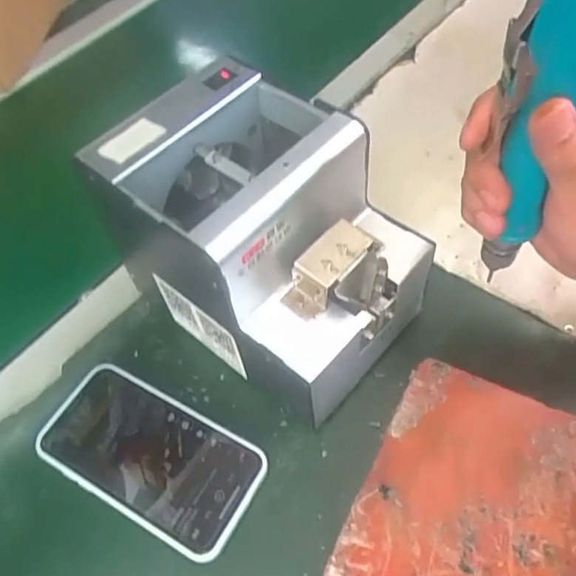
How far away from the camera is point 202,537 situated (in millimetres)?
325

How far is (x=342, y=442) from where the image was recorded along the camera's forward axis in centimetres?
35.7

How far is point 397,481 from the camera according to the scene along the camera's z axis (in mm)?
302

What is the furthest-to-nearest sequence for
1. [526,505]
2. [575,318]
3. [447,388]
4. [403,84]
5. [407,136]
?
1. [403,84]
2. [407,136]
3. [575,318]
4. [447,388]
5. [526,505]

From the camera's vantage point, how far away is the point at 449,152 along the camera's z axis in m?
0.499

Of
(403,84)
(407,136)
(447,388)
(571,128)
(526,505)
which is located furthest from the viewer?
(403,84)

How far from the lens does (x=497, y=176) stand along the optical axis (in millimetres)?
289

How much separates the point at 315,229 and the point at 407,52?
33.7 cm

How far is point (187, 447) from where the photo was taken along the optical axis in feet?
1.171

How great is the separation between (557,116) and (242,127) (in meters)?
0.197

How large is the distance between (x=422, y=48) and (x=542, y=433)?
43.9 cm

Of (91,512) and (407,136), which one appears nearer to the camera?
(91,512)

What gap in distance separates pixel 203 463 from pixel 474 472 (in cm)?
16.4

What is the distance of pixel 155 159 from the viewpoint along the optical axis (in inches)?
12.51

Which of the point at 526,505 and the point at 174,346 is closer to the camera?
the point at 526,505

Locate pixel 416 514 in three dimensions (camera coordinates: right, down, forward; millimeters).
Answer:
(68, 121, 291)

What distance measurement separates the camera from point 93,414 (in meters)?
0.377

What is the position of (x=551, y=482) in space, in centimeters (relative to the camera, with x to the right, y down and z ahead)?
(14.2, 10.5, 29.4)

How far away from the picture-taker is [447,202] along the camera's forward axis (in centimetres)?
47.0

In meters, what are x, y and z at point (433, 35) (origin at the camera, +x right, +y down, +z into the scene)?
(0.159, -0.276, 0.601)

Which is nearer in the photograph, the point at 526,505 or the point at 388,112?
the point at 526,505

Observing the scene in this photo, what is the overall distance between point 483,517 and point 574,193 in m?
0.172

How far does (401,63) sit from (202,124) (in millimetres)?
329
